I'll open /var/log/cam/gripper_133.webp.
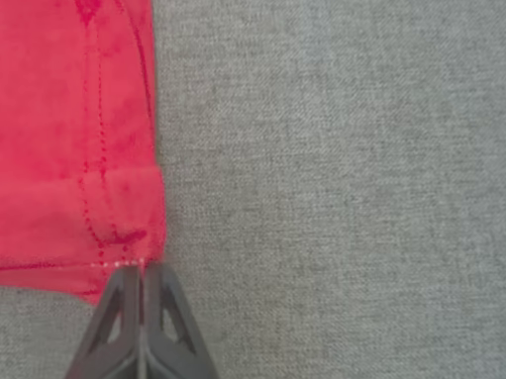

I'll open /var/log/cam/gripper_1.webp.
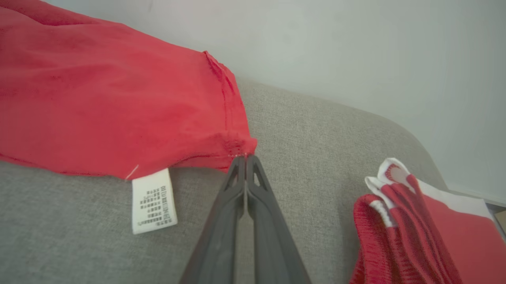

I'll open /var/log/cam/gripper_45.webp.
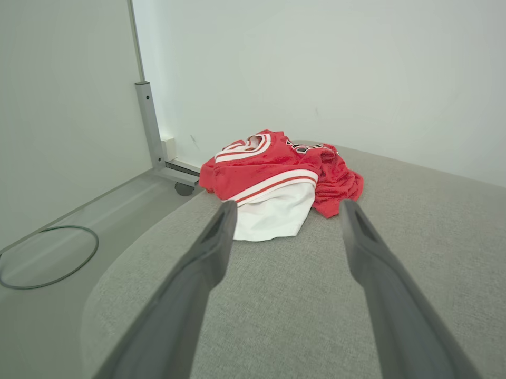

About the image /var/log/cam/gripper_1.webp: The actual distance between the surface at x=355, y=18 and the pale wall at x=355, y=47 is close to 4.6 centimetres.
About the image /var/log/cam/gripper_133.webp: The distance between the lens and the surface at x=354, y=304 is 13.0 centimetres.
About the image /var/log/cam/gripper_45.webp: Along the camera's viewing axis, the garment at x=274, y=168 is 33.6 centimetres out.
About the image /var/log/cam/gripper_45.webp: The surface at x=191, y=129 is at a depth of 97.6 centimetres.
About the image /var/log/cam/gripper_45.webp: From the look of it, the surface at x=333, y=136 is 71.0 centimetres from the camera.
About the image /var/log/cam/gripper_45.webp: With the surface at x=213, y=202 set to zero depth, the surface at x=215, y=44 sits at 42.4 centimetres.
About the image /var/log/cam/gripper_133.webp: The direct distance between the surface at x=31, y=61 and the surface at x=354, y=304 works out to 11.6 centimetres.
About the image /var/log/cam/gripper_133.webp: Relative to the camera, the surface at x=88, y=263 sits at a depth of 12.1 centimetres.
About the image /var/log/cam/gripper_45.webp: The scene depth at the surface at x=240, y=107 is 82.9 centimetres.
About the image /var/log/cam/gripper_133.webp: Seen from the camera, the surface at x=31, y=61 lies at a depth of 14.1 centimetres.
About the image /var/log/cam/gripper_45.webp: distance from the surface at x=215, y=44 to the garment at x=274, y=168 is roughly 62.2 centimetres
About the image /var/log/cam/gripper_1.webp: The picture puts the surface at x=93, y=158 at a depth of 12.7 centimetres.
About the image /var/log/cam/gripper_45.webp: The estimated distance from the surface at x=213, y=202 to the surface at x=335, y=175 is 17.8 centimetres.
